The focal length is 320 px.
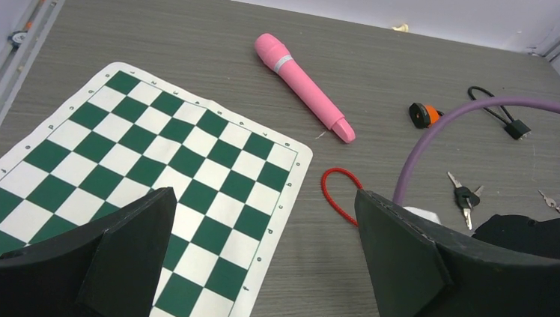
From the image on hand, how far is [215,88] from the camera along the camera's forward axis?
0.507m

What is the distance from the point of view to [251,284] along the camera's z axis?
360mm

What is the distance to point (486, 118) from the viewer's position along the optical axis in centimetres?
64.5

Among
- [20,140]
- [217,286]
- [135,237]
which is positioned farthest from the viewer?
[20,140]

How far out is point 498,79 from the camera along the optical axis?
2.428 ft

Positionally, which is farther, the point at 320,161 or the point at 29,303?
the point at 320,161

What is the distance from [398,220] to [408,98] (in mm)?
571

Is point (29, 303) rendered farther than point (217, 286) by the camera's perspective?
No

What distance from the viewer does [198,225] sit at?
1.248ft

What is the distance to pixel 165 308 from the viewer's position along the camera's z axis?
0.325 meters

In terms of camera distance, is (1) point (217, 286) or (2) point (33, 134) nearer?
(1) point (217, 286)

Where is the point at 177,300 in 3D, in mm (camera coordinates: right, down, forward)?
(-107, 147, 332)

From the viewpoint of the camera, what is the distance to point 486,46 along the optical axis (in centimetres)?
81.0

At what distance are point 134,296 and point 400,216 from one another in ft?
0.294

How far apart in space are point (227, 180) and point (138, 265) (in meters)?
0.318

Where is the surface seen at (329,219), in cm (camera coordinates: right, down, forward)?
(6.4, 8.1, 43.1)

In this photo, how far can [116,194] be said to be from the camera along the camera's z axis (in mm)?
375

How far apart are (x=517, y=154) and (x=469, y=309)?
0.673 metres

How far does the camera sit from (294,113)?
52.2 centimetres

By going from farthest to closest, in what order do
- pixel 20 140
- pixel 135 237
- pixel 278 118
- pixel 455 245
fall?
pixel 278 118, pixel 20 140, pixel 135 237, pixel 455 245

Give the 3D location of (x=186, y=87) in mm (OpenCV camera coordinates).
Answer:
(-146, -110, 495)

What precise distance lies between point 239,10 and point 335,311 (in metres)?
0.560

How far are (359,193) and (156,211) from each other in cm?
8.5
